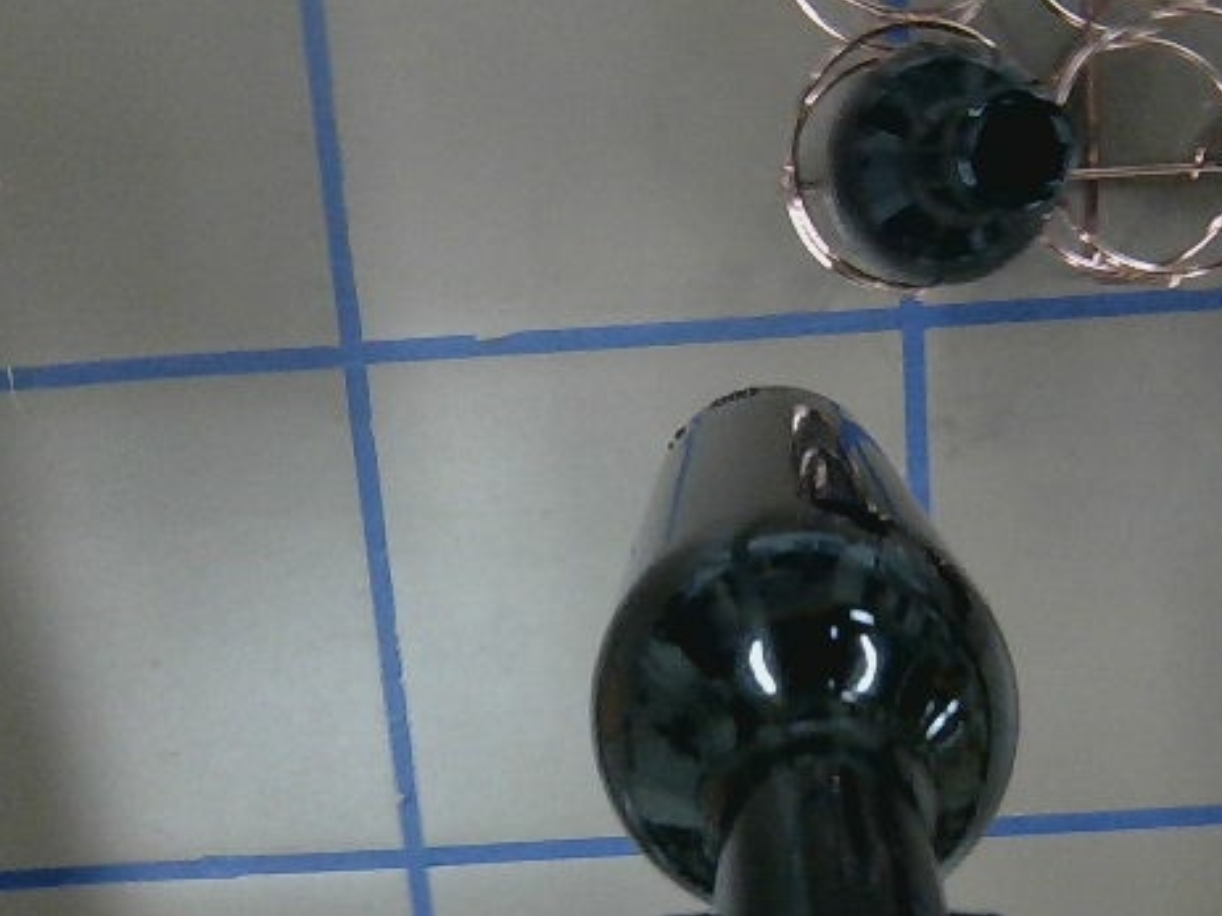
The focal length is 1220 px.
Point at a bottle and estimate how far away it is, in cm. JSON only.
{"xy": [948, 146], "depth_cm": 28.3}
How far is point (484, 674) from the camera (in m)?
0.561
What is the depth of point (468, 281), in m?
0.526
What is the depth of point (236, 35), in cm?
50.8
